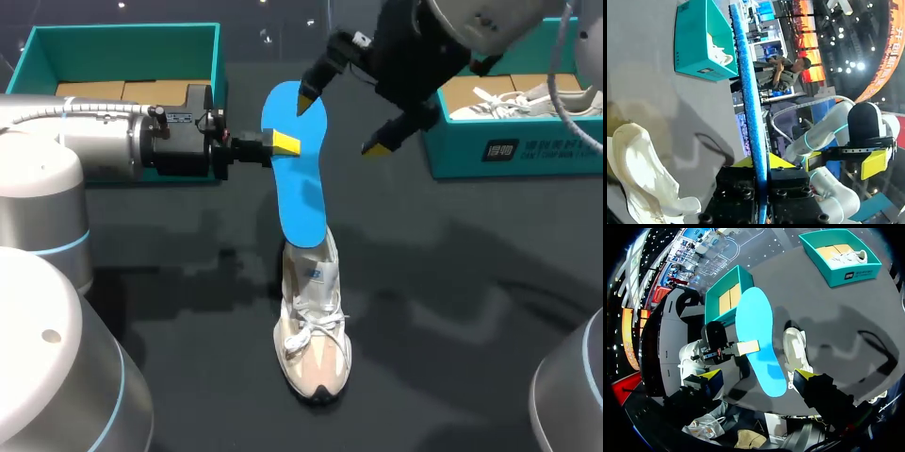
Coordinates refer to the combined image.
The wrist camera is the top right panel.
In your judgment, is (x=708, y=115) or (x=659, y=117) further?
(x=708, y=115)

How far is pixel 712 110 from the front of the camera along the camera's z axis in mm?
661

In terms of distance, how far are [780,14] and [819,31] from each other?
2100 millimetres

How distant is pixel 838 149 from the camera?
212 mm

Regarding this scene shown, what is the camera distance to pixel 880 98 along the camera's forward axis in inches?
127.13

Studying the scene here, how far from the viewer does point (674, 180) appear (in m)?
0.193

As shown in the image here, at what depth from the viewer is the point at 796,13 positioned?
517.1 centimetres

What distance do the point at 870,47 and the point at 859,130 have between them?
515.8cm

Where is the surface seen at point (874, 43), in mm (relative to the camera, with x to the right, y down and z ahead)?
(3903, -2268, 2779)

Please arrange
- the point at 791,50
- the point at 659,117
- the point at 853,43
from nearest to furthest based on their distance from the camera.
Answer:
the point at 659,117 < the point at 853,43 < the point at 791,50

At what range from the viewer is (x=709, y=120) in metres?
0.601

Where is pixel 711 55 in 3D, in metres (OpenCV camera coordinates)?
(-0.184, -0.226, 0.501)

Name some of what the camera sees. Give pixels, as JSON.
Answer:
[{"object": "blue insole", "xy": [748, 79]}, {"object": "shoe", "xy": [638, 169]}]

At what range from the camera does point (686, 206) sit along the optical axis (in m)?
0.169

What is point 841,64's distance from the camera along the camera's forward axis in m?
4.682

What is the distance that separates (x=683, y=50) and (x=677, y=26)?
0.121m

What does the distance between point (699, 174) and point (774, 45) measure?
617.9cm

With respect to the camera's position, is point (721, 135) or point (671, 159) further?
point (721, 135)
